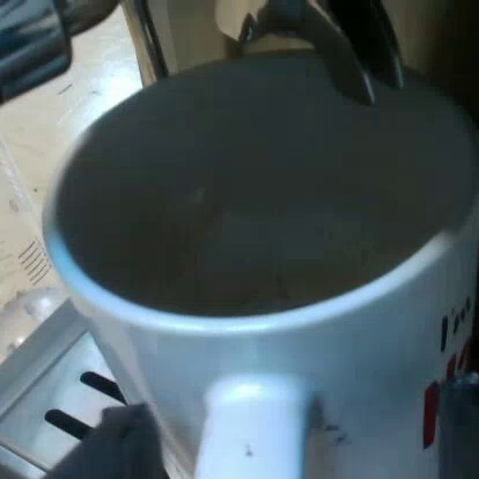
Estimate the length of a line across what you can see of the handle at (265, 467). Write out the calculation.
Actual size ≈ 1.6 cm
Edge pixels: (197, 464), (303, 470)
Apparent size = sqrt((303 - 197)^2 + (470 - 464)^2) = 106 px
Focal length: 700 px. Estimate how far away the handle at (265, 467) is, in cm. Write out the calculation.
Depth = focal length * actual size / apparent size = 700 * 1.6 / 106 = 10.6 cm
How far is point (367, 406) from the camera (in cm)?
12.9
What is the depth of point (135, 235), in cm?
16.0
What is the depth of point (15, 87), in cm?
10.4
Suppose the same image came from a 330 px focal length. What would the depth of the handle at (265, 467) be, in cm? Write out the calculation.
Depth = focal length * actual size / apparent size = 330 * 1.6 / 106 = 5.0 cm
